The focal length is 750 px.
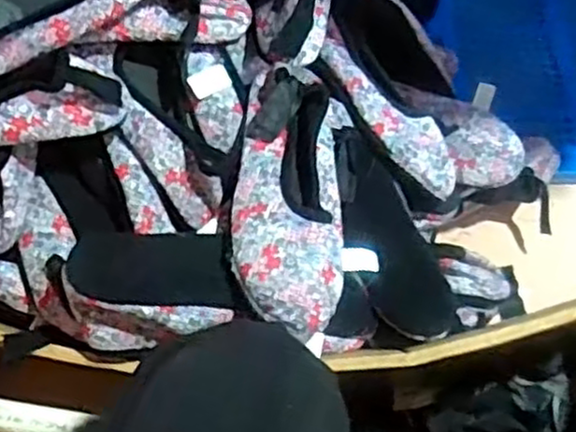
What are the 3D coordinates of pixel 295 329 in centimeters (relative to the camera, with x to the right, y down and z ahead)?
(0.5, 8.4, 55.6)

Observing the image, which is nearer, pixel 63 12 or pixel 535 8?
pixel 63 12

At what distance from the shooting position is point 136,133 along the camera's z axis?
642 millimetres

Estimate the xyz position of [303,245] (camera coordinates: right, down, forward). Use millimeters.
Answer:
(12, 22, 571)

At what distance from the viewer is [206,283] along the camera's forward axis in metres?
0.577

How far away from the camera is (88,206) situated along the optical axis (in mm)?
664

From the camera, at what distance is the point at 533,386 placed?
762 mm

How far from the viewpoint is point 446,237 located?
95.5 cm

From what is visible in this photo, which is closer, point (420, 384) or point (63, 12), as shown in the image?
point (63, 12)

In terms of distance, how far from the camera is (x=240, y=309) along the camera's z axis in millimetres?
581

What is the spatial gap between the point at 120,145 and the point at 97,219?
0.227 ft

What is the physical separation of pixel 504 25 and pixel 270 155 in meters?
0.662

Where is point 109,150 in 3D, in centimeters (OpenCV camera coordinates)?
(-15.5, -5.8, 65.4)

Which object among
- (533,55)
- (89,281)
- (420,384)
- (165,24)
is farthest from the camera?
(533,55)

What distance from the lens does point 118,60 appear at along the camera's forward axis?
65.9cm

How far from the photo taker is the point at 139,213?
2.108 ft

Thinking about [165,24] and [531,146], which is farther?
[531,146]

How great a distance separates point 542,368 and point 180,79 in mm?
460

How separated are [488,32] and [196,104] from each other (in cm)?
63.3

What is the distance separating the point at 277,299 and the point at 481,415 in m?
0.324

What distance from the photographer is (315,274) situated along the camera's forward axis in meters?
0.566

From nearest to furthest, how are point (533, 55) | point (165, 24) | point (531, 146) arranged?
point (165, 24) < point (531, 146) < point (533, 55)

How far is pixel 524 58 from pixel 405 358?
2.178 feet
